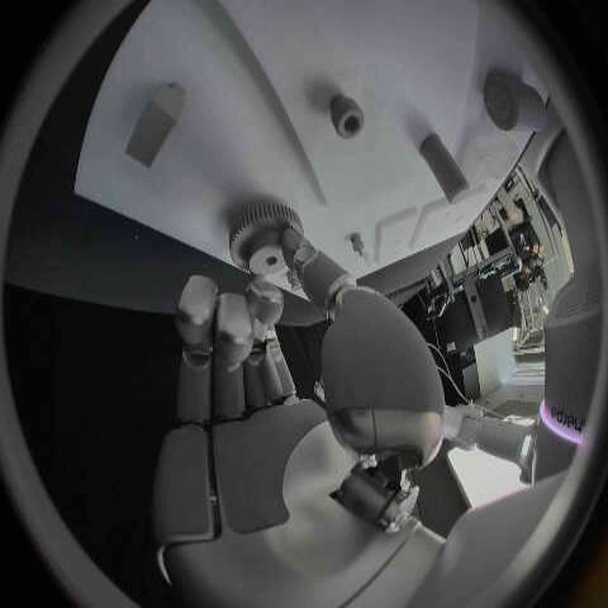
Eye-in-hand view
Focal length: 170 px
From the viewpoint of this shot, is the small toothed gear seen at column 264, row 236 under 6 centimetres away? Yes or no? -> No
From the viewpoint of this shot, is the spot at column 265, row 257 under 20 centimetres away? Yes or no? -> Yes
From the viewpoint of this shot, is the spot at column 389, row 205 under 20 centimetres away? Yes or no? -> Yes
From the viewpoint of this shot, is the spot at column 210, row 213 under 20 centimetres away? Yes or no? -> Yes
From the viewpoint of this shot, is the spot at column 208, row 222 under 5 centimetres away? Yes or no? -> No
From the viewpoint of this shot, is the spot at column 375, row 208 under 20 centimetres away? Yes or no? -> Yes
